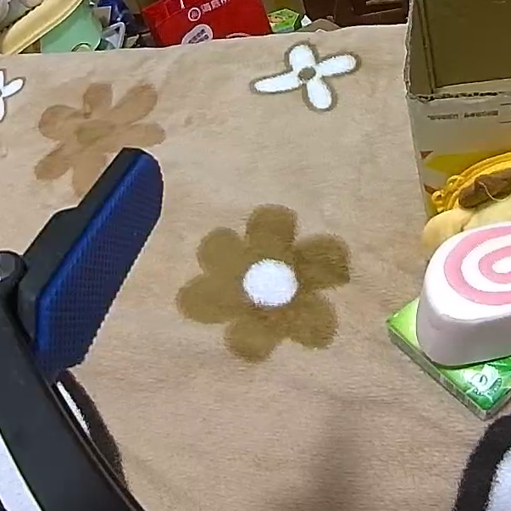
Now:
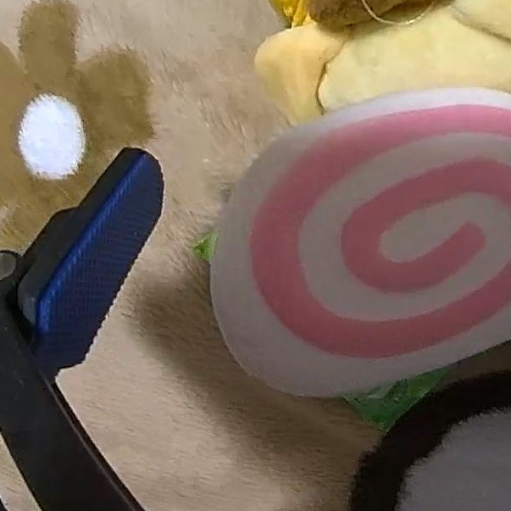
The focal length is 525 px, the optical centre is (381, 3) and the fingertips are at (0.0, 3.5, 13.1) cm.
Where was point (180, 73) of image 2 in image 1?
[365, 249]
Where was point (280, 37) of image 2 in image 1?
[439, 216]
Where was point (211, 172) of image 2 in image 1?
[386, 297]
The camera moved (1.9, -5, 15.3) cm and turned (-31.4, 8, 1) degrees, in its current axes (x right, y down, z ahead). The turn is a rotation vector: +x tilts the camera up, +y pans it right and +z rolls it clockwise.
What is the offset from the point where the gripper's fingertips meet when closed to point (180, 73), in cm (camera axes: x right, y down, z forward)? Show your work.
Match in image 1: (365, 249)
Lens distortion: too large to triangulate
Estimated depth: about 17.9 cm
Right of the camera: about -7.3 cm
Down from the camera: about 2.5 cm
Offset = (right, down, depth) - fingertips = (-7.3, 2.5, 17.9) - (0.0, 3.5, 13.1) = (-7.3, -1.0, 4.8) cm
Between the fingers? no
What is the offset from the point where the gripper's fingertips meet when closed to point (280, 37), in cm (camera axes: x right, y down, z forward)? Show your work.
Match in image 1: (439, 216)
Lens distortion: too large to triangulate
Estimated depth: about 13.7 cm
Right of the camera = (x - centre x) * depth / focal length = (280 - 381) * 13.7 / 525 = -2.6 cm
Down from the camera = (y - centre y) * depth / focal length = (37 - 3) * 13.7 / 525 = 0.9 cm
Offset = (right, down, depth) - fingertips = (-2.6, 0.9, 13.7) - (0.0, 3.5, 13.1) = (-2.6, -2.6, 0.6) cm
Between the fingers? no
